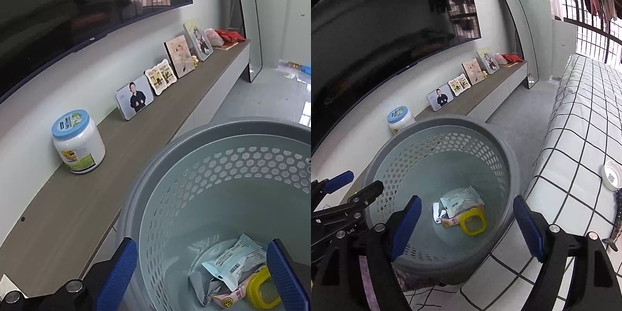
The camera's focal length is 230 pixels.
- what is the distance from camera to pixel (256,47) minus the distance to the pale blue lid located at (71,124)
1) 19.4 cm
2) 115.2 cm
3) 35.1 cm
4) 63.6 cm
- 2
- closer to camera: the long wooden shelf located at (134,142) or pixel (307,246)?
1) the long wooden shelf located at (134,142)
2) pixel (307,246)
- 2
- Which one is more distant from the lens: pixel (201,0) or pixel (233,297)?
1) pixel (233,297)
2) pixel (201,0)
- 2
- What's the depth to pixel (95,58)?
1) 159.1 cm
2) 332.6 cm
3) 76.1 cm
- 3
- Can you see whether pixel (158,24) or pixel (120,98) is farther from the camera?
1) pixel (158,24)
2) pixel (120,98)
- 1
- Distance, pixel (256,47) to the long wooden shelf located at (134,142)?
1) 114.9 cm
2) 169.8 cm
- 2
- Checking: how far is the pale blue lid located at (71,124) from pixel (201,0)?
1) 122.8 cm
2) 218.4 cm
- 1
